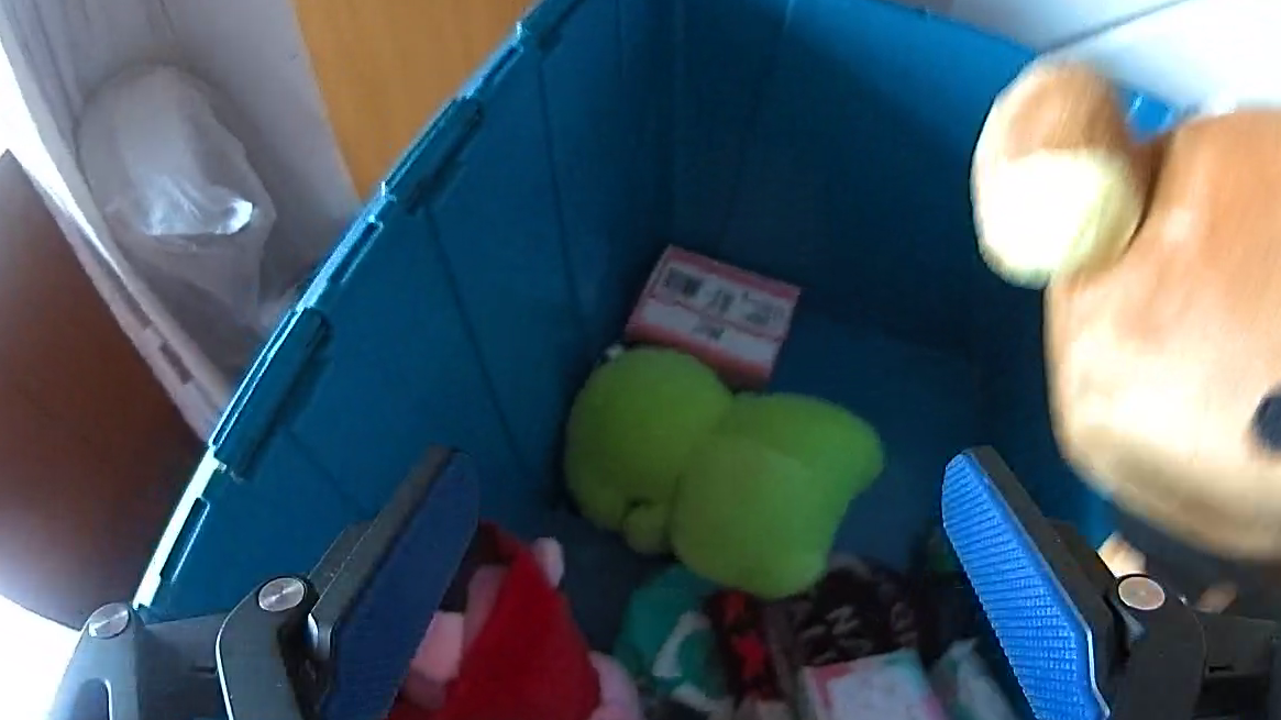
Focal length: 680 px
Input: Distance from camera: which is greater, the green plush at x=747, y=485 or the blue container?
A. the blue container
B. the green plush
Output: A. the blue container
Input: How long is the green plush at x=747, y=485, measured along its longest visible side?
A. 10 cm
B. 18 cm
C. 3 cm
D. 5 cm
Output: B. 18 cm
